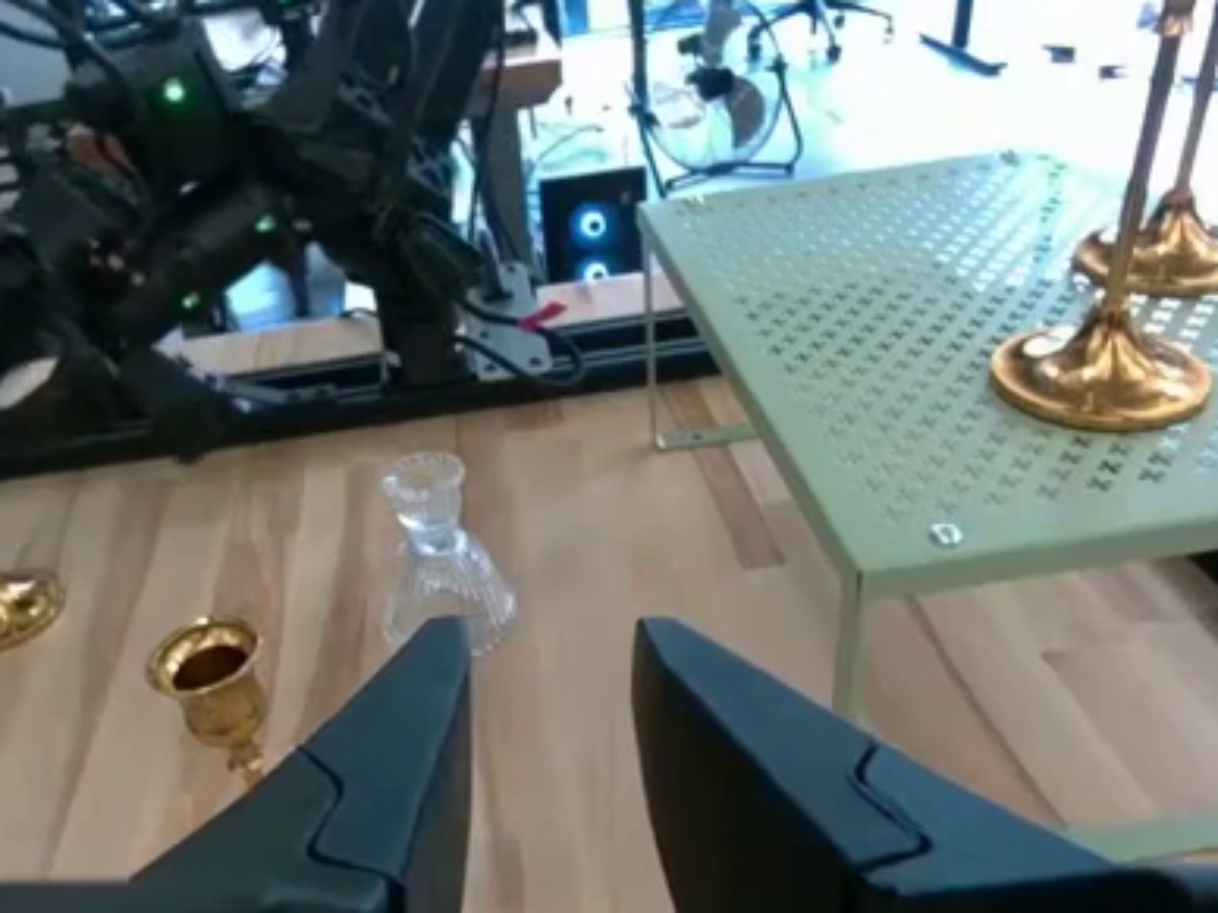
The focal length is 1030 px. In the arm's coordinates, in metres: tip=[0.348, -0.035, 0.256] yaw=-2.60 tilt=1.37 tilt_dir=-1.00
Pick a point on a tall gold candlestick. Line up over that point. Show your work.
Tall gold candlestick: pixel (1194, 258)
Going straight down, the gripper lands: below the image
Gap right in the image: about 0.256 m
Gap up in the image: about 0.300 m
Image right, in the arm's axes = (cos(yaw), sin(yaw)) = (cos(-2.60), sin(-2.60)) = (-0.857, -0.516)
Image up, in the arm's axes = (-sin(yaw), cos(yaw)) = (0.516, -0.857)
Move = gap right * image right + gap up * image up = 0.256 * (-0.857, -0.516) + 0.300 * (0.516, -0.857) = (-0.065, -0.389) m
New position = tip + move = (0.348, -0.035) + (-0.065, -0.389) = (0.283, -0.424) m
Length of the move = sqrt((-0.065)^2 + (-0.389)^2) = 0.394 m
Lined up to begin with (within 0.02 m)? 0.394 >= 0.02, so no
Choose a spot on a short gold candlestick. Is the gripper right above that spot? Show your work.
Short gold candlestick: pixel (205, 660)
Going straight down, the gripper lands: below the image
Gap right in the image: about -0.108 m
Gap up in the image: about 0.142 m
Image right, in the arm's axes = (cos(yaw), sin(yaw)) = (cos(-2.60), sin(-2.60)) = (-0.857, -0.516)
Image up, in the arm's axes = (-sin(yaw), cos(yaw)) = (0.516, -0.857)
Move = gap right * image right + gap up * image up = -0.108 * (-0.857, -0.516) + 0.142 * (0.516, -0.857) = (0.166, -0.066) m
New position = tip + move = (0.348, -0.035) + (0.166, -0.066) = (0.514, -0.101) m
Length of the move = sqrt(0.166^2 + (-0.066)^2) = 0.179 m
Lined up (within 0.02 m)? 0.179 >= 0.02, so no
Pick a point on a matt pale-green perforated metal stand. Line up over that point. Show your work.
Matt pale-green perforated metal stand: pixel (852, 280)
Going straight down, the gripper lands: below the image
Gap right in the image: about 0.138 m
Gap up in the image: about 0.344 m
Image right, in the arm's axes = (cos(yaw), sin(yaw)) = (cos(-2.60), sin(-2.60)) = (-0.857, -0.516)
Image up, in the arm's axes = (-sin(yaw), cos(yaw)) = (0.516, -0.857)
Move = gap right * image right + gap up * image up = 0.138 * (-0.857, -0.516) + 0.344 * (0.516, -0.857) = (0.059, -0.366) m
New position = tip + move = (0.348, -0.035) + (0.059, -0.366) = (0.407, -0.401) m
Length of the move = sqrt(0.059^2 + (-0.366)^2) = 0.371 m
Lined up to begin with (within 0.02 m)? 0.371 >= 0.02, so no
